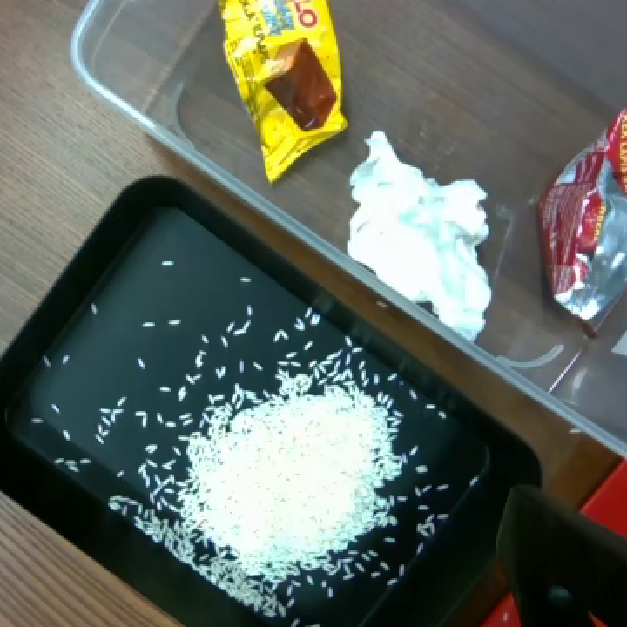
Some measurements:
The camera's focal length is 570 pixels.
### If air were blown at the tub at pixel (x=180, y=96) from the photo's middle outward, which way would the tub at pixel (x=180, y=96) be pushed, right or left?
a. right
b. left
b

### If this photo were flipped top-to-bottom, would the yellow wrapper at pixel (x=283, y=79) be to the left or right of the red wrapper at pixel (x=596, y=220)?
a. left
b. right
a

### To grab the yellow wrapper at pixel (x=283, y=79) from the side while staying clear of the tissue at pixel (x=424, y=235), approach from its right or left side, camera's view?
a. right
b. left
b

### If the photo is trimmed a little at a time from the bottom, which of the red wrapper at pixel (x=596, y=220) or the rice at pixel (x=295, y=462) gets cut off first?
a. the rice
b. the red wrapper
a

### If every pixel's y were replaced by height minus y, which side would the red wrapper at pixel (x=596, y=220) land on, left or right?
a. right
b. left
a

### Suppose someone pokes the tissue at pixel (x=424, y=235) so it slides left in the picture; does it go toward the centre or away from the centre of the frame?
a. toward the centre
b. away from the centre
a

